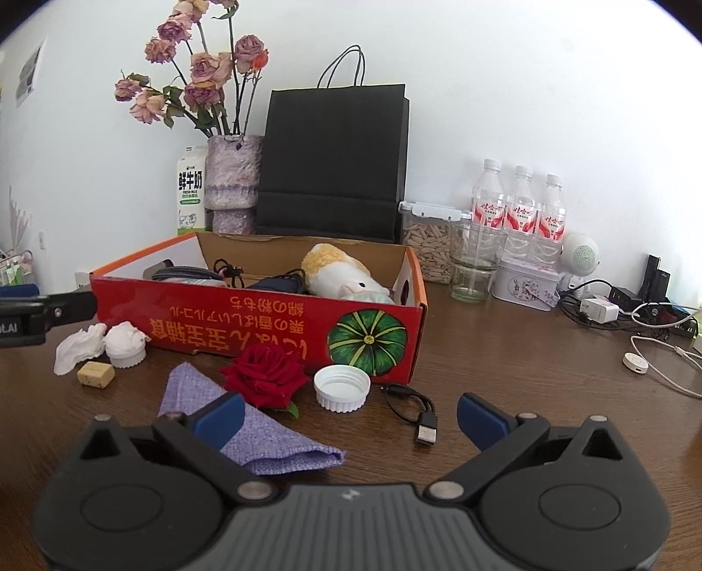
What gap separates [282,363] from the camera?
219 millimetres

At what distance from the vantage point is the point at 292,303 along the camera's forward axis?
0.236 meters

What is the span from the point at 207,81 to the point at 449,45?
0.457m

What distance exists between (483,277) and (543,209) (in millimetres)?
216

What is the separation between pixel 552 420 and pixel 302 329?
218 mm

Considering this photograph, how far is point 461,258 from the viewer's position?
44.4cm

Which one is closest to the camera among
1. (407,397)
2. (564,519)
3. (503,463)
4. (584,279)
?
(564,519)

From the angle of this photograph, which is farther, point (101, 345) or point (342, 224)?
point (342, 224)

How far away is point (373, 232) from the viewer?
523mm

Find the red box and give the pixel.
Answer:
(263, 325)

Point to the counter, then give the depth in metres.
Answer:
(504, 374), 0.287 metres

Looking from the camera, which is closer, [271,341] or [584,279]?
[271,341]

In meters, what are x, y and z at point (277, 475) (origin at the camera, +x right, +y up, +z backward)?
(-0.042, -0.090, -0.167)

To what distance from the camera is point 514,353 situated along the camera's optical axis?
32.6 centimetres

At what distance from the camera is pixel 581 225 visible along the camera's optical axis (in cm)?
51.3

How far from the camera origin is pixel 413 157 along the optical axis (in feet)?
1.849

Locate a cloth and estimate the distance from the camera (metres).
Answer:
[263,434], 0.170 metres

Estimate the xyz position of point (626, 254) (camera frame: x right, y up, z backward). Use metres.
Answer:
(0.580, 0.133, -0.498)

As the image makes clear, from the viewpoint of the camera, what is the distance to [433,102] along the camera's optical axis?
51.1cm

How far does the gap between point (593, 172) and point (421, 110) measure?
0.365 metres
